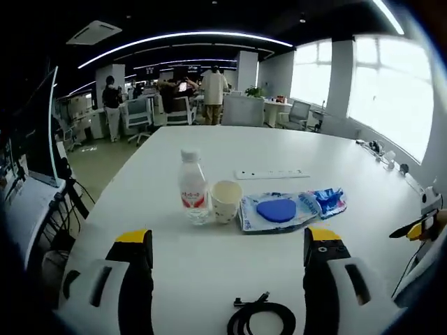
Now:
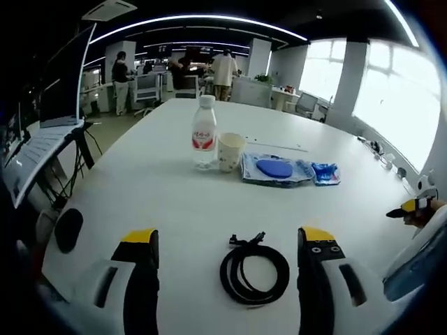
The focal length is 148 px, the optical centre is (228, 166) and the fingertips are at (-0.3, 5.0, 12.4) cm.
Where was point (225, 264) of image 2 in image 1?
[231, 325]
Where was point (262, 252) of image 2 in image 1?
[268, 308]
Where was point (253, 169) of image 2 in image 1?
[254, 216]
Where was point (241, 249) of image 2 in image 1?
[246, 309]
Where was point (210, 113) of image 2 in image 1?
[196, 167]
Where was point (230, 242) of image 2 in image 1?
[234, 304]
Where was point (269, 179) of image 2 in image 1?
[271, 227]
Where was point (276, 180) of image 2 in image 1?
[280, 226]
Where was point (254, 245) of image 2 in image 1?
[259, 304]
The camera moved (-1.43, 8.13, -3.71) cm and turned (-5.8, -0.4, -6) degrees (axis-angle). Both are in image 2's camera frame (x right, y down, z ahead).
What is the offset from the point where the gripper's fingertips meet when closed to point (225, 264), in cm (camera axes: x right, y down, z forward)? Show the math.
Same point in image 1: (231, 325)
Lens distortion: too large to triangulate
Estimated depth ≈ 17.9 cm
Right of the camera ≈ -0.5 cm
Down from the camera ≈ 14.3 cm
From the fingertips = (right, down, depth) - fingertips = (-0.5, 14.3, 17.9) - (-0.3, 5.0, 12.4) = (-0.2, 9.3, 5.5) cm
Would closing now pinch that exact spot? no
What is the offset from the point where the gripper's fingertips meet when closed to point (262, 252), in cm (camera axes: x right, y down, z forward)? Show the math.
Same point in image 1: (268, 308)
Lens distortion: too large to triangulate
Estimated depth ≈ 20.3 cm
Right of the camera ≈ 5.6 cm
Down from the camera ≈ 14.0 cm
From the fingertips = (right, down, depth) - fingertips = (5.6, 14.0, 20.3) - (-0.3, 5.0, 12.4) = (5.9, 9.0, 7.9) cm
Would closing now pinch that exact spot? no
